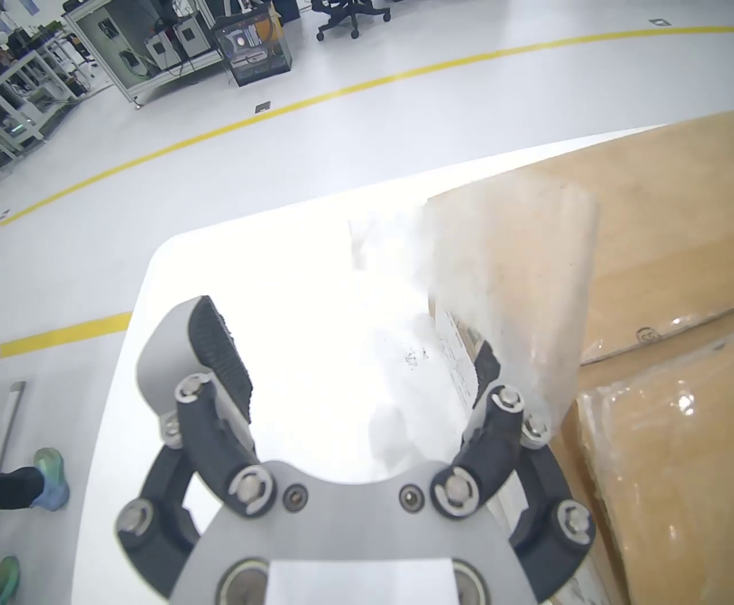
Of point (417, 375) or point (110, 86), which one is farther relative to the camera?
point (110, 86)

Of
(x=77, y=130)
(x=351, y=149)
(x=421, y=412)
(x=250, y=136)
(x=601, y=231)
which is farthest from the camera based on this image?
(x=77, y=130)

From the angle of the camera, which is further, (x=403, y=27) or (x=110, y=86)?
(x=110, y=86)

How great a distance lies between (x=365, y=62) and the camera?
76.09 inches

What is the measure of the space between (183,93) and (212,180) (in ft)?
5.099

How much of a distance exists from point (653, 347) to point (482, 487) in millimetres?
99

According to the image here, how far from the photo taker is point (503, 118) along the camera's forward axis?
136.9 centimetres

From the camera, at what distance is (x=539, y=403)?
0.089 meters

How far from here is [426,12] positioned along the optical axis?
2.186m

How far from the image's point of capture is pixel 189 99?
7.367 ft

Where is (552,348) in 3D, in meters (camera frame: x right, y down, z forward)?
(0.076, 0.017, 0.104)

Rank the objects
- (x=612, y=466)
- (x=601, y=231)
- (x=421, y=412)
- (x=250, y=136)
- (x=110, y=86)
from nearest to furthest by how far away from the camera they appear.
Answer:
(x=612, y=466), (x=601, y=231), (x=421, y=412), (x=250, y=136), (x=110, y=86)

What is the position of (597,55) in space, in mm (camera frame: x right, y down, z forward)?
(1483, -1546, 1493)

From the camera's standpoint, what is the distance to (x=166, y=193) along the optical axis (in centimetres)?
166.0

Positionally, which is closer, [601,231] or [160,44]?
[601,231]

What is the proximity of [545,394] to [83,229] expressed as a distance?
8.330 ft

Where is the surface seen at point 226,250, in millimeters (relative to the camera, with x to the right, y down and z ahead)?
(-208, -86, 429)

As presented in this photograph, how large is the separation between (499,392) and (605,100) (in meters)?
2.058

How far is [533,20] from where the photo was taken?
1.822 metres

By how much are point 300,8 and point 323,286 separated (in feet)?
13.433

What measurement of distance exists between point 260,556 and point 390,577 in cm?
2.6

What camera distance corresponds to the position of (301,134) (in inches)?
64.96

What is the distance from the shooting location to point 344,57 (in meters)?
2.024
